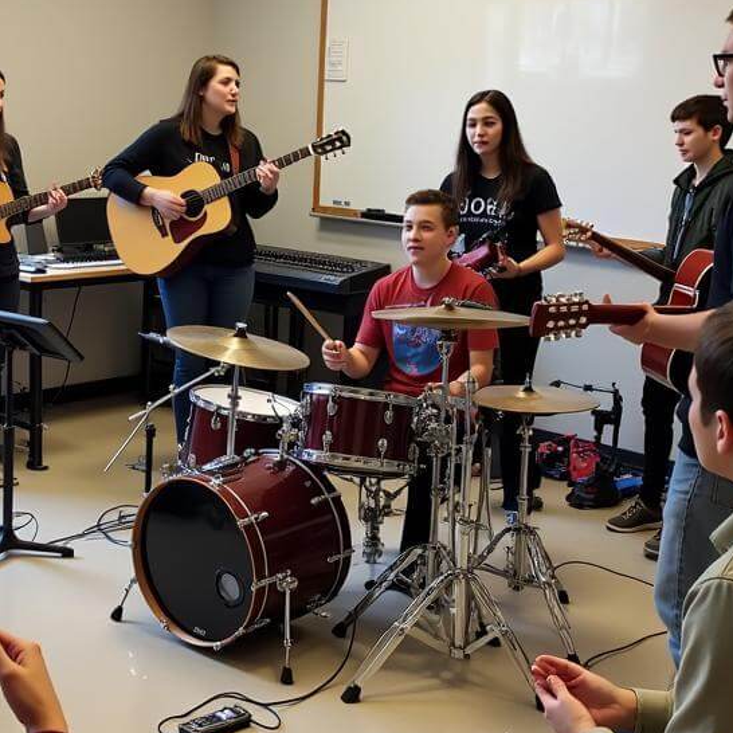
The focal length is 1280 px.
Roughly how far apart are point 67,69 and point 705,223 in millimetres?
3210

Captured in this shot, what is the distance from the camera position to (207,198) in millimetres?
4759

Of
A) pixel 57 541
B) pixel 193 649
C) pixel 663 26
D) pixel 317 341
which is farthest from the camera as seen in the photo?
pixel 317 341

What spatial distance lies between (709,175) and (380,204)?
2.05 meters

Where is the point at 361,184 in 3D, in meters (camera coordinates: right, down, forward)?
(-0.02, -0.88, 6.16)

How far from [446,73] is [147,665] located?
3330mm

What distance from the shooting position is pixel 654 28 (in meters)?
5.15

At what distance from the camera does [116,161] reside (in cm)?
482

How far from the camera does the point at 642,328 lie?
263cm

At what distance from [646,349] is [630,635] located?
3.40 ft

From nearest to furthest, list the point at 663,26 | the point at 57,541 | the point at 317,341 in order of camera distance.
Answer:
1. the point at 57,541
2. the point at 663,26
3. the point at 317,341

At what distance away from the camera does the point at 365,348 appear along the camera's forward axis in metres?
3.77

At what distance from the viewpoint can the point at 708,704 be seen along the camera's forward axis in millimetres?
1392

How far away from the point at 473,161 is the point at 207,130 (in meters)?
1.01

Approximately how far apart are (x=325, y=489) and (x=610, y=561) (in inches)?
53.7

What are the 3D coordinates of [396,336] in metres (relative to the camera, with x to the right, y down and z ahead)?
(0.09, -0.09, 3.79)

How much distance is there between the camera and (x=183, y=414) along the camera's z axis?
475cm

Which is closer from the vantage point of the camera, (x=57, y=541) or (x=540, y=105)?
(x=57, y=541)

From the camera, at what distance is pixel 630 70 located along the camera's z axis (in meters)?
5.24

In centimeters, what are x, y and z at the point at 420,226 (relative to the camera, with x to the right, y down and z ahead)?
(16, -41, 374)

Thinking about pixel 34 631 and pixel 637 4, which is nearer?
pixel 34 631

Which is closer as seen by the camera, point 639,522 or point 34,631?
point 34,631

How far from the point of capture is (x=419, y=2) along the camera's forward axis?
230 inches
